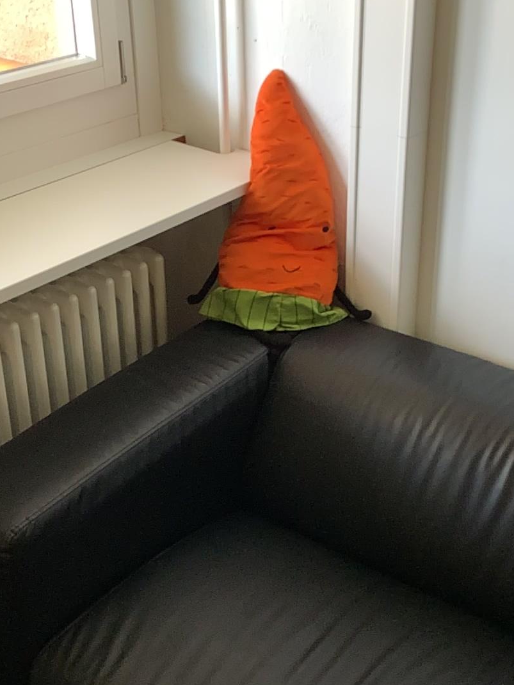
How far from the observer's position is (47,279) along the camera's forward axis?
170 centimetres

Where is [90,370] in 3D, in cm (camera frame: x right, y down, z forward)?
(-33, 6, 202)

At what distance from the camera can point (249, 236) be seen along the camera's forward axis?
6.44 ft

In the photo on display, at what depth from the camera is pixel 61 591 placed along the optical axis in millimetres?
1646

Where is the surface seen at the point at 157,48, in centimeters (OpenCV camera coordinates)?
(-21, -63, 215)

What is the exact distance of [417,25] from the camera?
174cm

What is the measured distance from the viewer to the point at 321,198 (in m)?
2.00

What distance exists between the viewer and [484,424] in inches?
67.9

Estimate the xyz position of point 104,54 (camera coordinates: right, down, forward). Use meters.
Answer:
(-0.32, -0.61, 2.13)

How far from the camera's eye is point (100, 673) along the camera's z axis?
1566 mm

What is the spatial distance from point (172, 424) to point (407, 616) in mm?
515

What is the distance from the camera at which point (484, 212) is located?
72.4 inches

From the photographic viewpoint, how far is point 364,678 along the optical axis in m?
1.53

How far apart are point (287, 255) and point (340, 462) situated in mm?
421
